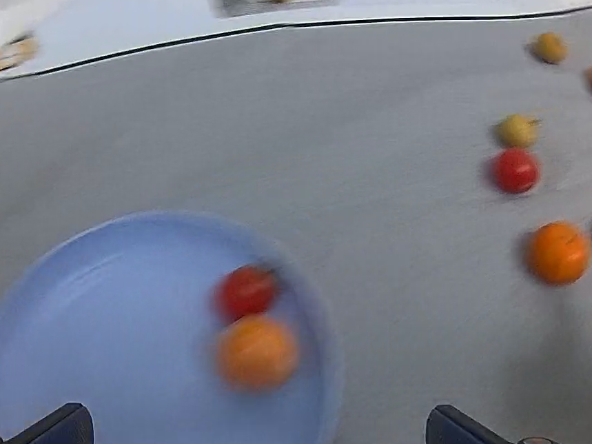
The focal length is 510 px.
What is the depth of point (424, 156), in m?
0.327
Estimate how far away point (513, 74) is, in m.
0.357
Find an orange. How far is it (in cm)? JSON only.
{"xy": [559, 251], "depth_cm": 26.3}
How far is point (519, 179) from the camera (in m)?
0.297
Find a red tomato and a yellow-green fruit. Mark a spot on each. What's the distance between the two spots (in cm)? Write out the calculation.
Red tomato: pixel (249, 289), depth ≈ 26.3 cm
Yellow-green fruit: pixel (517, 130), depth ≈ 31.2 cm
Offset in the image plane ≈ 21.2 cm
Depth offset = 31.2 − 26.3 = 4.9 cm
Straight-line distance = √(offset in the image plane² + depth offset²) = √(21.2² + 4.9²) = 21.8 cm
